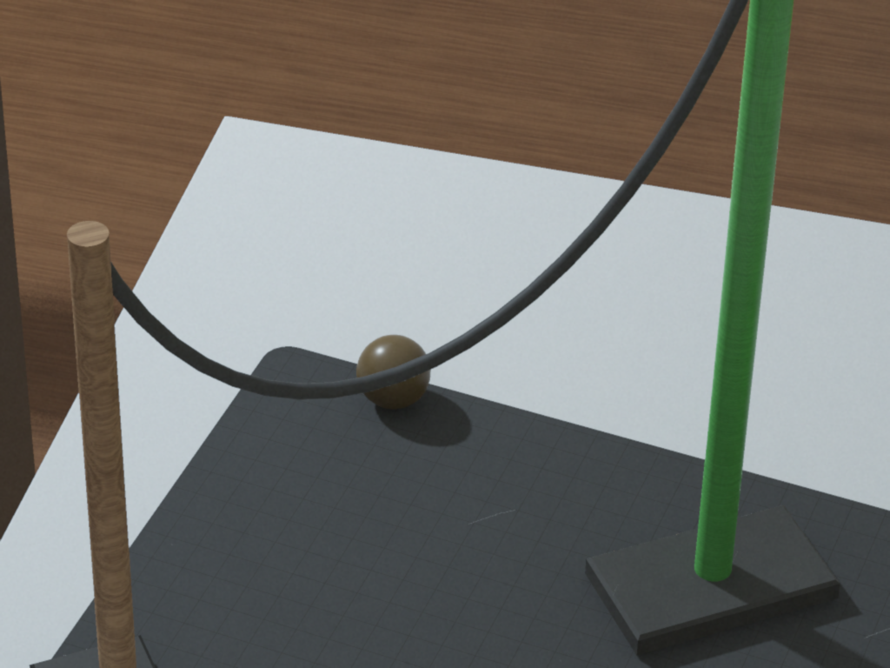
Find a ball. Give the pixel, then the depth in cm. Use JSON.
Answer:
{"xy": [388, 357], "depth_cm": 173.7}

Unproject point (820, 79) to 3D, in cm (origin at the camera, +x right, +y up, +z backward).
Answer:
(38.7, 26.1, -314.8)

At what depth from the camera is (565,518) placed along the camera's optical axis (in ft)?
5.563

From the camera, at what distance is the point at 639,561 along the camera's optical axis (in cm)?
164.9

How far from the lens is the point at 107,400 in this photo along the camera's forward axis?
4.575 ft

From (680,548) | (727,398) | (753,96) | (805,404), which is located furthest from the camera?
(805,404)

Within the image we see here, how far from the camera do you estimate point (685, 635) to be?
1.618 metres

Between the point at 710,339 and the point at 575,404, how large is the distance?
0.334 feet

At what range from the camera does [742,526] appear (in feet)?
5.484

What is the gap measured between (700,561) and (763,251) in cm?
21.0

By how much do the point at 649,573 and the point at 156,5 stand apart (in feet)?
5.603

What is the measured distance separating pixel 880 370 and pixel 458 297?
0.840 feet

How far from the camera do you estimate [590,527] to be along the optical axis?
1691 millimetres

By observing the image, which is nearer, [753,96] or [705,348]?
[753,96]

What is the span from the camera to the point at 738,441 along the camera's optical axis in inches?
62.05

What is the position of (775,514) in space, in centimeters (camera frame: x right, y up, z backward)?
(18.1, -9.9, -168.0)

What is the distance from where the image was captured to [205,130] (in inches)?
120.37

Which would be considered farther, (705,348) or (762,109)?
(705,348)
